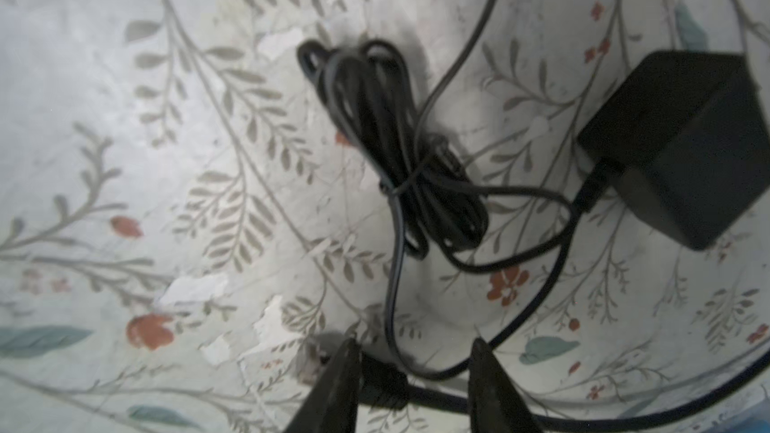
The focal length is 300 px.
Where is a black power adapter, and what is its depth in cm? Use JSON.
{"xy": [680, 127], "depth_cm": 7.6}
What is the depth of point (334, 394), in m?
0.07
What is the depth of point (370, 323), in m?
0.11
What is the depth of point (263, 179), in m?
0.08
